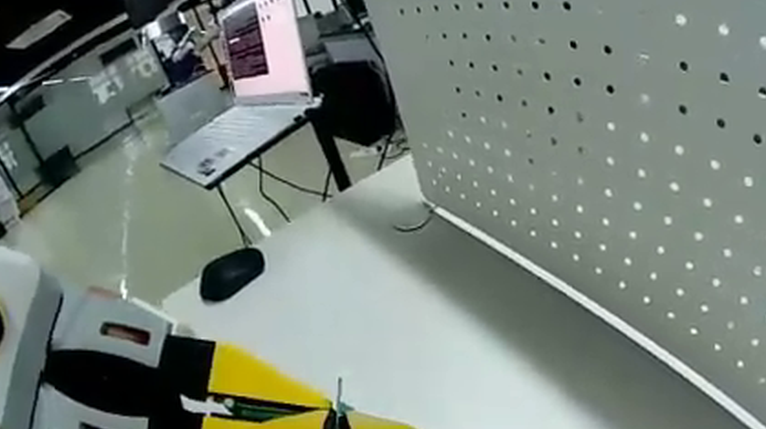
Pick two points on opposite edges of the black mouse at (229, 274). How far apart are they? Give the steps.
Physical size ≈ 9.8 cm
Edge pixels: (199, 289), (263, 258)
Apparent size = sqrt((263 - 199)^2 + (289 - 258)^2) = 71 px
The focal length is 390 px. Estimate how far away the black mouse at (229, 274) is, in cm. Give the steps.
Distance = focal length * physical size / apparent size = 390 * 9.8 / 71 = 53.8 cm
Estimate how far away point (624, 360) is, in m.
0.237
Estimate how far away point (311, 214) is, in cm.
59.8
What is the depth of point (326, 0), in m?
4.374
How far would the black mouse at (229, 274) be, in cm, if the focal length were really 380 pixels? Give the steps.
Distance = focal length * physical size / apparent size = 380 * 9.8 / 71 = 52.5 cm
